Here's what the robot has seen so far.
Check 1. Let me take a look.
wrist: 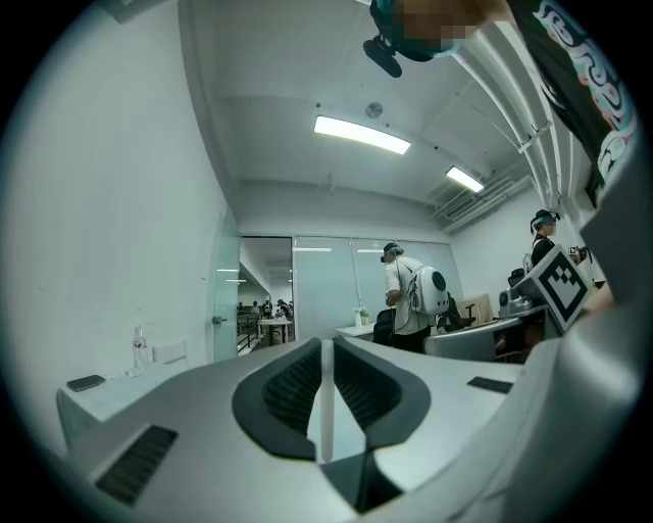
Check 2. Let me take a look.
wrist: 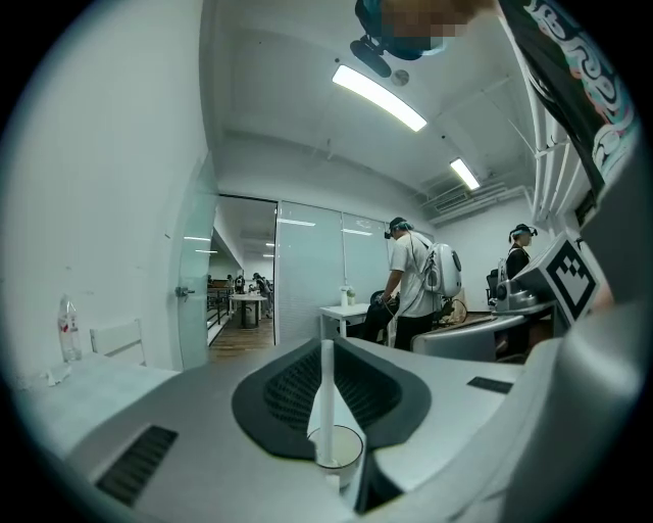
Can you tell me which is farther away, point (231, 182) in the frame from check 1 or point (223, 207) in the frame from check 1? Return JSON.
{"result": "point (231, 182) in the frame from check 1"}
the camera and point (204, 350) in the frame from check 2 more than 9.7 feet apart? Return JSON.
{"result": false}
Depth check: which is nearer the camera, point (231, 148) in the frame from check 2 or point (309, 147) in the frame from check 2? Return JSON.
{"result": "point (231, 148) in the frame from check 2"}
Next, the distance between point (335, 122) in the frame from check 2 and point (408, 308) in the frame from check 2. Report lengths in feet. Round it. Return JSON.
{"result_ft": 8}
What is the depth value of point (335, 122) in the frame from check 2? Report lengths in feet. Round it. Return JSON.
{"result_ft": 6}
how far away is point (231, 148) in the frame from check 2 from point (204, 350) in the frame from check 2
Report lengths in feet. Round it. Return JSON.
{"result_ft": 9}
